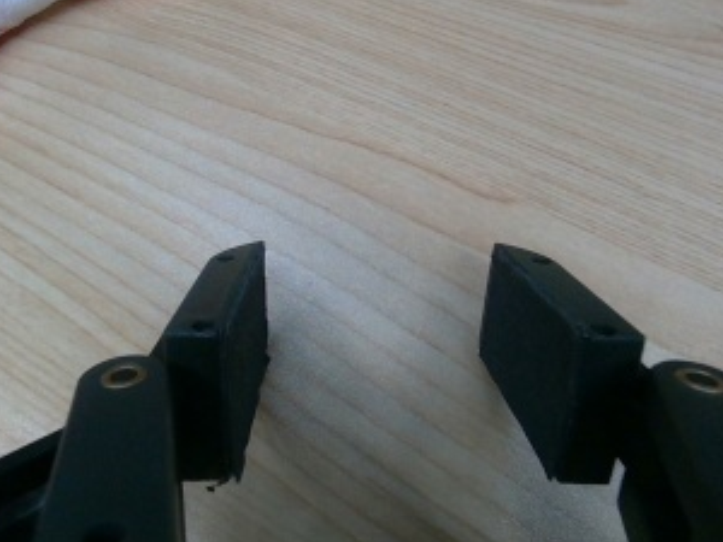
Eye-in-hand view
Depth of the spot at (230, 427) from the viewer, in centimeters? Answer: 7.0 cm
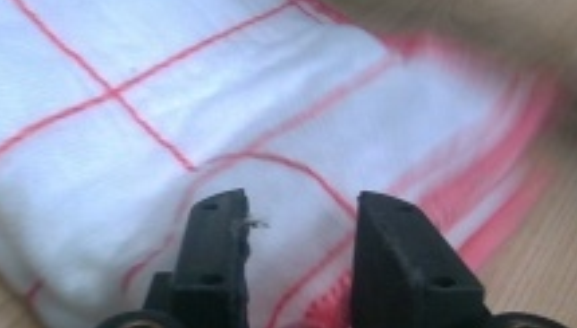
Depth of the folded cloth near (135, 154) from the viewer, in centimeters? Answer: 12.1 cm
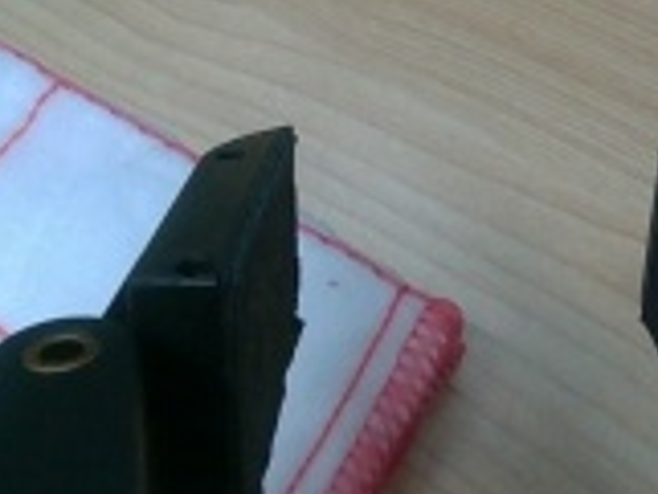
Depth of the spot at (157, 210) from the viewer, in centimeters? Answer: 17.1 cm
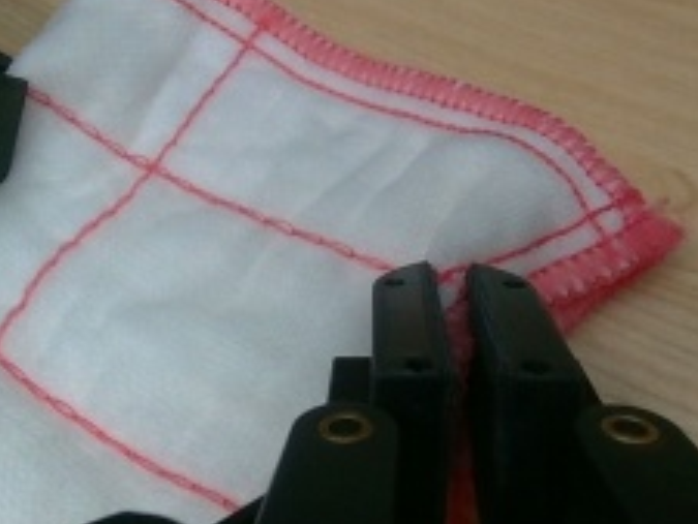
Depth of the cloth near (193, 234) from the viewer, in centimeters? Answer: 11.6 cm
